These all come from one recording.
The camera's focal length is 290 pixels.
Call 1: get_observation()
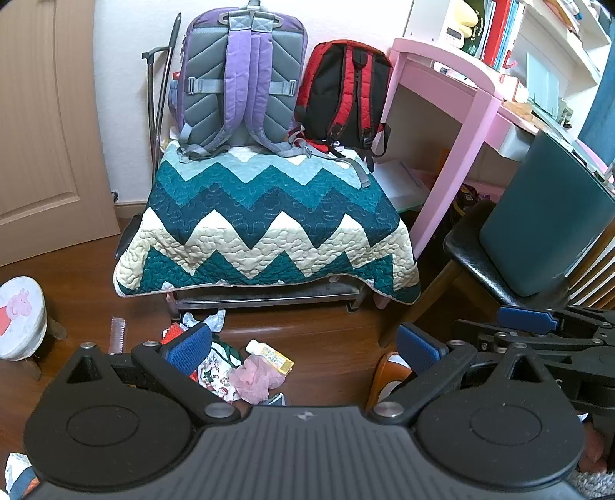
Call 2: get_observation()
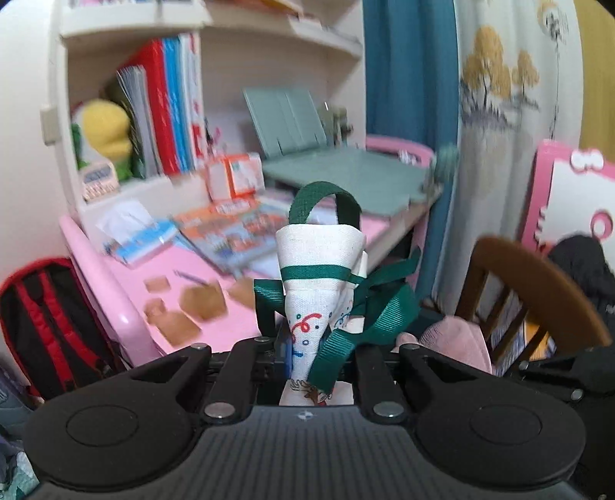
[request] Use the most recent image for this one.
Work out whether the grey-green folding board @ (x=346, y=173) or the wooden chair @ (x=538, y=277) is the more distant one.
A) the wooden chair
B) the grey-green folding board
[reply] B) the grey-green folding board
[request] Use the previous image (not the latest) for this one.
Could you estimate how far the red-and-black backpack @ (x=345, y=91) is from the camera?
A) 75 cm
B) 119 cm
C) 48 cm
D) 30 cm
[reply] A) 75 cm
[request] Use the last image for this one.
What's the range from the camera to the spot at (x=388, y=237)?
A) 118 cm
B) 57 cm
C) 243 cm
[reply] B) 57 cm
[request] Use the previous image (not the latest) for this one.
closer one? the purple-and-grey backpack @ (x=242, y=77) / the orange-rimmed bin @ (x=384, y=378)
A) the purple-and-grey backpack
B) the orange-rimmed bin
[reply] A) the purple-and-grey backpack
